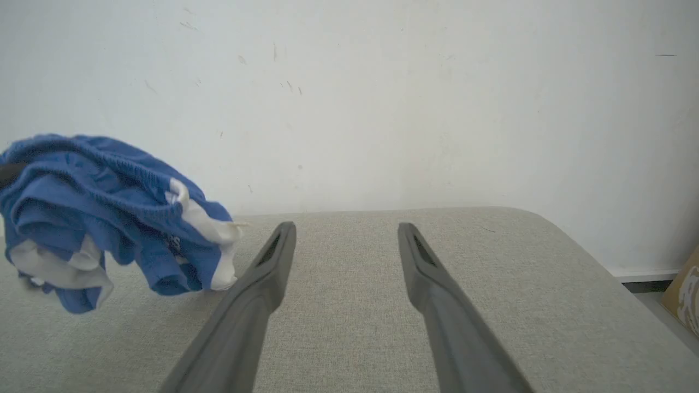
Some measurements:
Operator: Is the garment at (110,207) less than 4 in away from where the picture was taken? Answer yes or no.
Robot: No.
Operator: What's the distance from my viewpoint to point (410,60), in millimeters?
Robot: 460 mm.
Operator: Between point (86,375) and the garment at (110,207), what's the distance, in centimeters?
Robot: 16.7 cm.
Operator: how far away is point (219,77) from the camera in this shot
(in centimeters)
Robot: 49.9 cm.
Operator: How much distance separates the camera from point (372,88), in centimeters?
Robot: 48.7 cm.
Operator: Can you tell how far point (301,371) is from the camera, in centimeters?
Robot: 22.0 cm.
